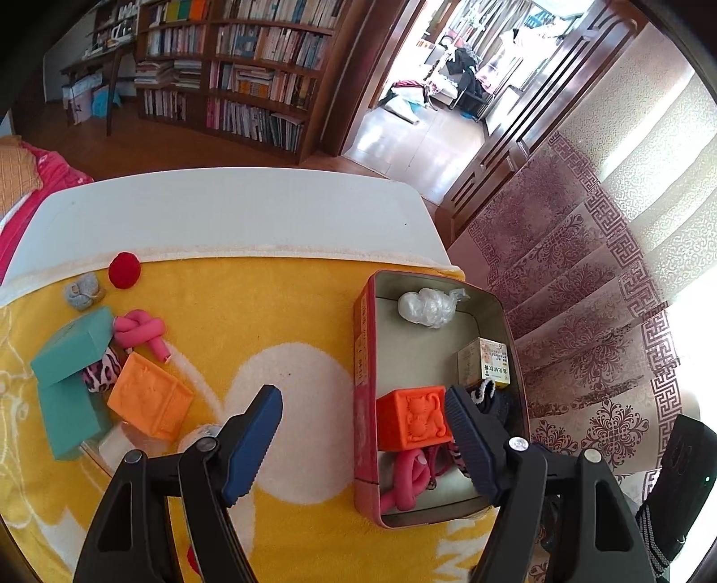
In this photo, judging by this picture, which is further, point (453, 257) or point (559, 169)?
point (453, 257)

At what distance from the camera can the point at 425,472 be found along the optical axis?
23.1 centimetres

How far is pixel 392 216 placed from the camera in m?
0.424

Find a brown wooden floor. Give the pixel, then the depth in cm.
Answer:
[188,144], 124.6 cm

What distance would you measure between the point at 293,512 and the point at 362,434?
0.330 ft

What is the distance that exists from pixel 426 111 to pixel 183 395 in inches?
150.47

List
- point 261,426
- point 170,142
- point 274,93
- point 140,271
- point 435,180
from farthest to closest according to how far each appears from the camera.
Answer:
point 435,180
point 170,142
point 274,93
point 140,271
point 261,426

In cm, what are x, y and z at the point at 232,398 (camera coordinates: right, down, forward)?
(-12.2, 7.7, 22.9)

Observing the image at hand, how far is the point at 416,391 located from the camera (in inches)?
9.15

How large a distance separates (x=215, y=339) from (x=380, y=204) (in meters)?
0.327

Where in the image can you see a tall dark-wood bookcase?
[233,76]

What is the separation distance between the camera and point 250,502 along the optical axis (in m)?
0.189

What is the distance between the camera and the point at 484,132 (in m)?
3.203

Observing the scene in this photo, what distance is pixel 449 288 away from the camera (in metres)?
0.317

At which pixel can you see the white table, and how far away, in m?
(224,211), 0.327 m

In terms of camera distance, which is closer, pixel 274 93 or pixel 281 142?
pixel 274 93

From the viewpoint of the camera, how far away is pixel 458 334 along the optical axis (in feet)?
1.133

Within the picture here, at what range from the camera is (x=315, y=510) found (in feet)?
0.668

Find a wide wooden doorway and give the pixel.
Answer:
(430,81)

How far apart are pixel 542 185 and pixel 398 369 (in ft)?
2.140

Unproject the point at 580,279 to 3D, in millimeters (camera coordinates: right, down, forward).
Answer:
(360, -60, 349)
